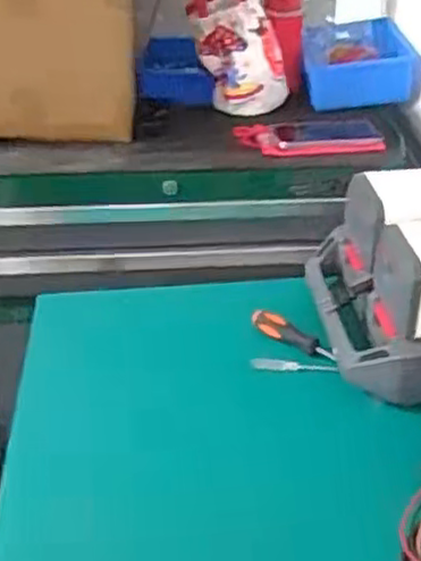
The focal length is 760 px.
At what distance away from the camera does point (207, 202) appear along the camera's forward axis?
40.41 inches

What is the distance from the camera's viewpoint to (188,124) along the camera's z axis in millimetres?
1116

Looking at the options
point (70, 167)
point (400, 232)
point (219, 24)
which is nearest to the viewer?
point (400, 232)

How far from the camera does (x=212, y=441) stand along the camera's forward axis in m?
1.06

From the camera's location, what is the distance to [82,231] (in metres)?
1.05

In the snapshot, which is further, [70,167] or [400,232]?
[70,167]

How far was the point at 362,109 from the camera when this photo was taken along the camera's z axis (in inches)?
48.38

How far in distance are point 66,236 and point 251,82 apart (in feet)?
1.20

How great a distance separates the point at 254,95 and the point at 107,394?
50.0 centimetres

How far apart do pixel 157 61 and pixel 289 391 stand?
0.56 meters

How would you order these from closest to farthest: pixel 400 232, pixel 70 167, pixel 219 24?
pixel 400 232 < pixel 70 167 < pixel 219 24

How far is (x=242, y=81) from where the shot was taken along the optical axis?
114.0cm

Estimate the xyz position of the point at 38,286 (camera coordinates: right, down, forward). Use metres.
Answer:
(-0.244, 0.009, 1.100)

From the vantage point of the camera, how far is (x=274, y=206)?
1.05 meters

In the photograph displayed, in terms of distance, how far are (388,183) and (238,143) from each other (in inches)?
10.34

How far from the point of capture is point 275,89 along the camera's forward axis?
116.0 cm

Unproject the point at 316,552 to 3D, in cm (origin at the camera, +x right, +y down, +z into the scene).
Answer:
(14.8, 38.0, 105.1)

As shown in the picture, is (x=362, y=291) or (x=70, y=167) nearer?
(x=362, y=291)

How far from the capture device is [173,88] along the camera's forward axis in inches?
46.54

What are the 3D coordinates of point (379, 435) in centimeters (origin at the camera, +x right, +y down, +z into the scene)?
(21.2, 19.4, 93.8)

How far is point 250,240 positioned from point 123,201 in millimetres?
190

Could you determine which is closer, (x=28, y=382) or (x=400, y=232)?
(x=400, y=232)

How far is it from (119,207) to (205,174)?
0.12 metres
